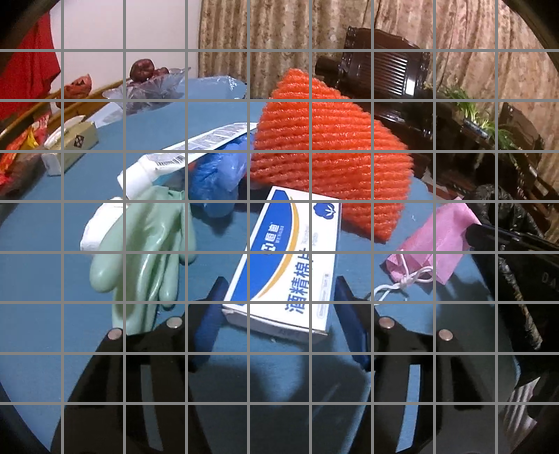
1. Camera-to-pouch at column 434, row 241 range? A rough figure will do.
13 cm
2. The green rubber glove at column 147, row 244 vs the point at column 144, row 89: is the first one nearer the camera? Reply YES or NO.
YES
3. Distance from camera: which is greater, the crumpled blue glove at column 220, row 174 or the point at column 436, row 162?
the point at column 436, row 162
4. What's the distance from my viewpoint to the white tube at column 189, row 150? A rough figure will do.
16 cm
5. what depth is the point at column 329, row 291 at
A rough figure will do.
11 cm
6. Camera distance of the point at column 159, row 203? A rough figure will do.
13 cm
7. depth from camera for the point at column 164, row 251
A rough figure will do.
13 cm
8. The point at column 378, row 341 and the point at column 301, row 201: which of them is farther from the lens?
the point at column 301, row 201
